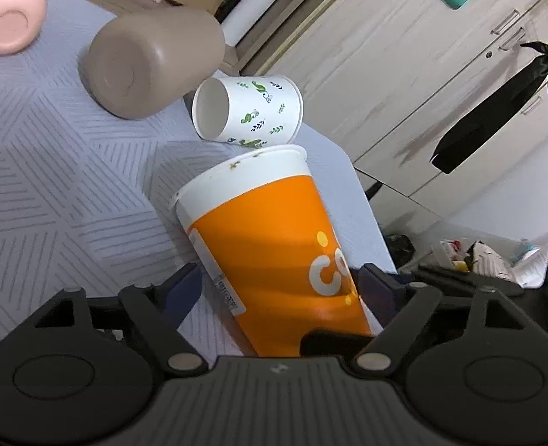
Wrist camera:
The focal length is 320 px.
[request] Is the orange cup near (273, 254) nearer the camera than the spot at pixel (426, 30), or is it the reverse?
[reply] orange cup near (273, 254)
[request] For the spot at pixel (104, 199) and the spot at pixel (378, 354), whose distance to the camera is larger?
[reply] spot at pixel (104, 199)
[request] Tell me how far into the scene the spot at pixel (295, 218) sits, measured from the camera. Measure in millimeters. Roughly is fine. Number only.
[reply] 155
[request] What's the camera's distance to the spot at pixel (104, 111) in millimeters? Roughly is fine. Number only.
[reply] 197
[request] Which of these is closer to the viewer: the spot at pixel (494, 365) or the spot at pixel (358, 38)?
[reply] spot at pixel (494, 365)
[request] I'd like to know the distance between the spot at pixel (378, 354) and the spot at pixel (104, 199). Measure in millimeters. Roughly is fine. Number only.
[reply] 163
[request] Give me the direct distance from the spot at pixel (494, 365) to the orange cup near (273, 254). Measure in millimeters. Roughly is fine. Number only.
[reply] 111
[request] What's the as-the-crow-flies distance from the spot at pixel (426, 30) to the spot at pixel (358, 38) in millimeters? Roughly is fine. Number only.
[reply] 167
